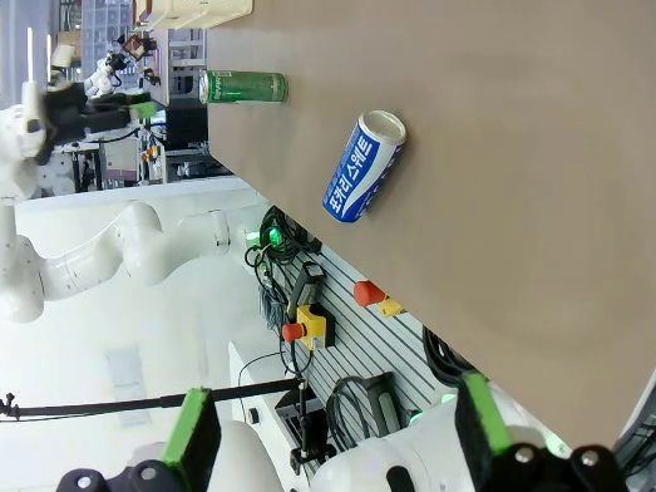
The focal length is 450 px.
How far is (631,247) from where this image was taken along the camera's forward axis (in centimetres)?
25.7

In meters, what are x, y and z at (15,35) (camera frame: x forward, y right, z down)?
(4.799, -4.353, -3.001)

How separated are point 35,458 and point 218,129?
2427 mm

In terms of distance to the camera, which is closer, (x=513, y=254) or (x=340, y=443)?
(x=513, y=254)

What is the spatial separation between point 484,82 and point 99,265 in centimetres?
93.9

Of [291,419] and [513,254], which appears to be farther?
[291,419]

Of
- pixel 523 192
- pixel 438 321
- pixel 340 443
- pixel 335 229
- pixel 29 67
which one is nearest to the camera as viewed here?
pixel 523 192

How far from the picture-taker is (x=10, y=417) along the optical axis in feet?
2.101

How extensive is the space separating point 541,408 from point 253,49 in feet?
2.571

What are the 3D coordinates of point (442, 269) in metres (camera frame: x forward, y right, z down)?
(0.442, 0.114, 0.023)

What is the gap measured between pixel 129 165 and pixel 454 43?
4124mm

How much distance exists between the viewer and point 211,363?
8.212ft

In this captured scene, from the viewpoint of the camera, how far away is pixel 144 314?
7.199 feet

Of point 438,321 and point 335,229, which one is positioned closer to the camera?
point 438,321

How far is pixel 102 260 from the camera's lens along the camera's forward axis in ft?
3.217

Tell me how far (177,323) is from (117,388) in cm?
54.4

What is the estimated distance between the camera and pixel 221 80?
26.06 inches

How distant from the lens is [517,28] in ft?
1.018

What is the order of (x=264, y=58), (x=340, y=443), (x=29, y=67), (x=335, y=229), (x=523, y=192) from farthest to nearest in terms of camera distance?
(x=29, y=67)
(x=340, y=443)
(x=264, y=58)
(x=335, y=229)
(x=523, y=192)

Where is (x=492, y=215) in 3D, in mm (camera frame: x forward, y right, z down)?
(374, 142, -26)

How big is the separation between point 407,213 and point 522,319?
0.587 feet

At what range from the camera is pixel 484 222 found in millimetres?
384

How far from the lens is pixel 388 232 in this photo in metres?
0.519
